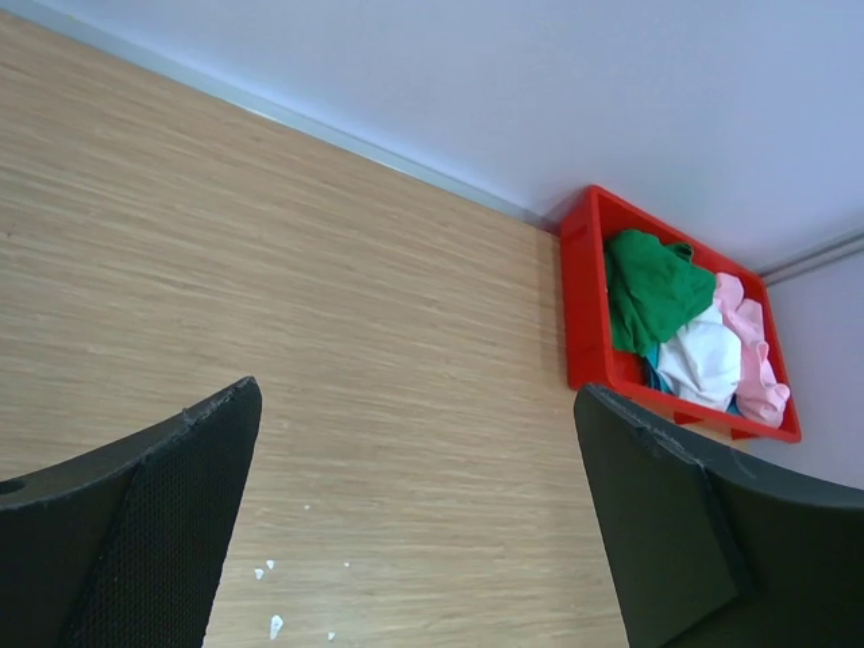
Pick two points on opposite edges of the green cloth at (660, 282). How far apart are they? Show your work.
Actual span ≈ 15.0 cm
Edge pixels: (656, 238), (666, 340)
Span in the image = √((666 − 656)² + (340 − 238)²) = 102 px
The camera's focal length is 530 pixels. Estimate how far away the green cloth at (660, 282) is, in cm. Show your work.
Depth = focal length × actual span / span in the image = 530 × 15.0 / 102 = 77.9 cm
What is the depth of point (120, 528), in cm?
8.0
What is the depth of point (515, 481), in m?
0.575
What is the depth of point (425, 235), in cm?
62.5
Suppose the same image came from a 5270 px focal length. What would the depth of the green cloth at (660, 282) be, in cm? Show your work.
Depth = focal length × actual span / span in the image = 5270 × 15.0 / 102 = 775.0 cm
